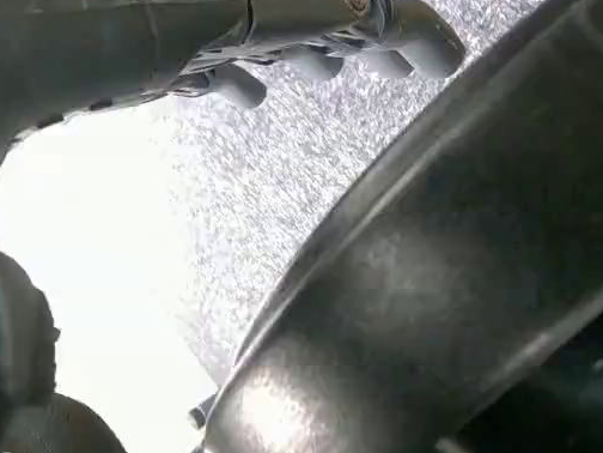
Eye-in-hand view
deeper of pixel (254, 271) and pixel (446, 396): pixel (254, 271)
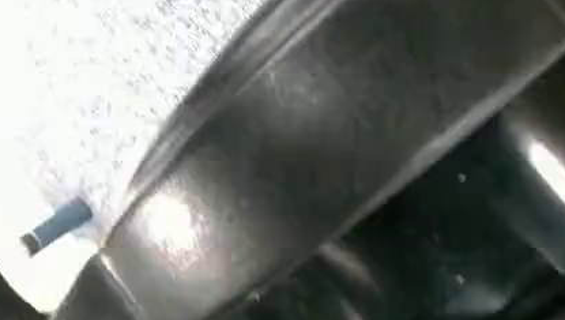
deeper of pixel (415, 296) and pixel (57, 185): pixel (57, 185)
